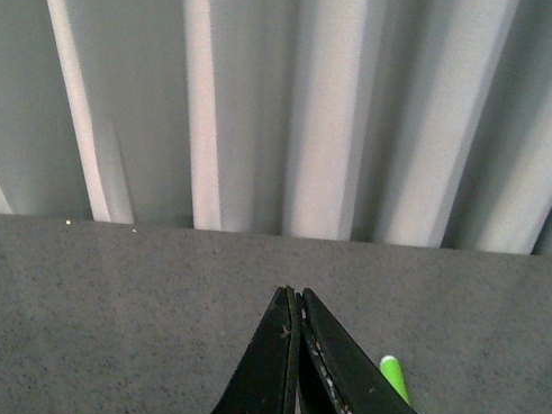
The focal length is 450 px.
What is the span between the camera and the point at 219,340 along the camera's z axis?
1.295 feet

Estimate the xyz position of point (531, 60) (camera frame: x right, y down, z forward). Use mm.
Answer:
(239, -138, 432)

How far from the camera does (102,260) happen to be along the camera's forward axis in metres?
0.476

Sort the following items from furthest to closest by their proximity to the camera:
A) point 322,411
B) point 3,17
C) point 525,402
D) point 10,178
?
point 10,178 > point 3,17 > point 525,402 > point 322,411

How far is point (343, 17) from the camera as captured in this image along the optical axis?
379 mm

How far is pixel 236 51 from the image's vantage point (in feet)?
1.370

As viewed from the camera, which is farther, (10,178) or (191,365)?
(10,178)

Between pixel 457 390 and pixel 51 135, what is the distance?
19.04 inches

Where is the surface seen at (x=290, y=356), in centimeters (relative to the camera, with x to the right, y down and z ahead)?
(0.2, 2.5, 7.7)

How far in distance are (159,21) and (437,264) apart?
387 mm

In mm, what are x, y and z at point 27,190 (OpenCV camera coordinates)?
(-301, -20, 521)

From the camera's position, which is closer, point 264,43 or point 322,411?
point 322,411

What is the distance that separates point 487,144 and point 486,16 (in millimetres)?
164

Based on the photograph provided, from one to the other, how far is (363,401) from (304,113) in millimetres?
398

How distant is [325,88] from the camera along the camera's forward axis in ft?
1.378

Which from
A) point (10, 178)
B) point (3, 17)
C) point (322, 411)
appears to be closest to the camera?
point (322, 411)

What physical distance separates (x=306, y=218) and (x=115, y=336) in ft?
0.794

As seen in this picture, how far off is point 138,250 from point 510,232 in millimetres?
414

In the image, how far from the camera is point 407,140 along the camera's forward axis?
46.6 cm

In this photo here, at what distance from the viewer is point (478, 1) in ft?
1.204

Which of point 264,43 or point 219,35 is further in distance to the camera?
point 264,43

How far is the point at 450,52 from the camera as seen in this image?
399 millimetres

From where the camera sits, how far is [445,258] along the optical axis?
515mm
